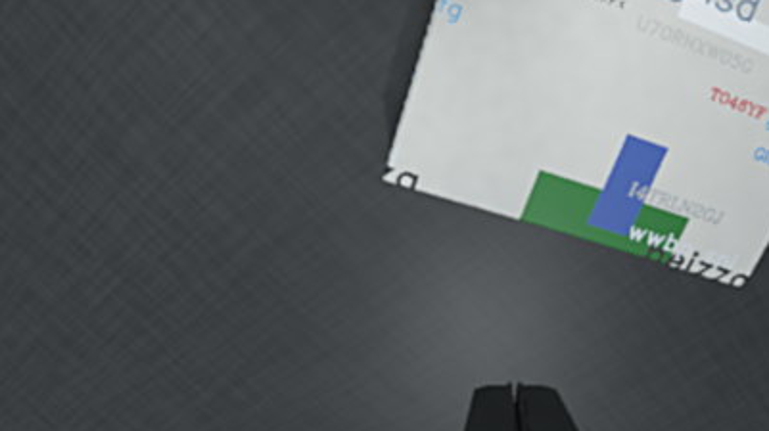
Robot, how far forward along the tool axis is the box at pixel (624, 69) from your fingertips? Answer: About 9.4 cm.
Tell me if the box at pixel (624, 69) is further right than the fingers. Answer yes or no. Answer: Yes.
